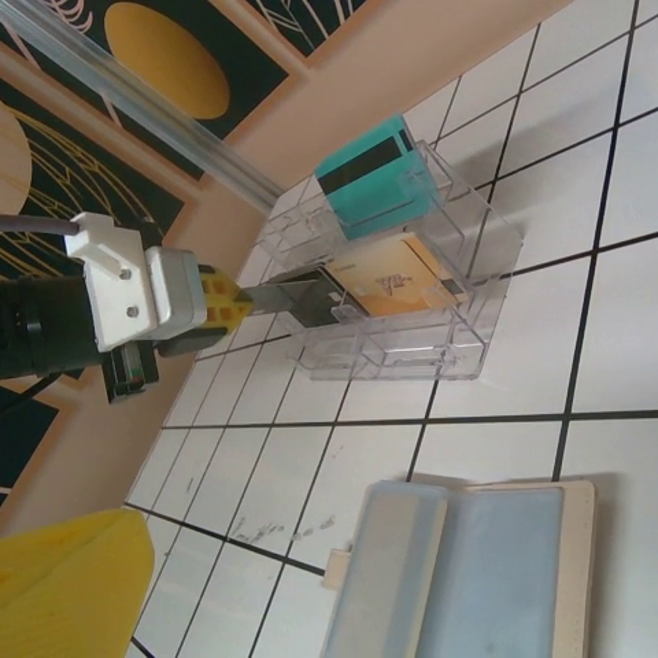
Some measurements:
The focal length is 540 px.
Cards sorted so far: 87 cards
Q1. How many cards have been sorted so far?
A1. So far, 87 cards have been sorted.

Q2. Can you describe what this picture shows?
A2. A robot arm with a yellow gripper reaches toward a clear plastic rack of cards on a white tiled surface, with an open wallet-like holder lying nearby.

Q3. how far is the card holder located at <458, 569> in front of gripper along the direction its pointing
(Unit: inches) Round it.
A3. roughly 4 inches

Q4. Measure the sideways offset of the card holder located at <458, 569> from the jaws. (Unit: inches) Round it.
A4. right 1 inch

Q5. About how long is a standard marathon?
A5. A standard marathon is about 42.2 kilometres long.

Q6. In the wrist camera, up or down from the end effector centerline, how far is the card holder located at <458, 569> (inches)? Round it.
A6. down 5 inches

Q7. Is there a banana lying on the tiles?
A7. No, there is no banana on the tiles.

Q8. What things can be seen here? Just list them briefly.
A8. Robot arm, clear rack, cards, open wallet-like holder, white tiles, patterned wall

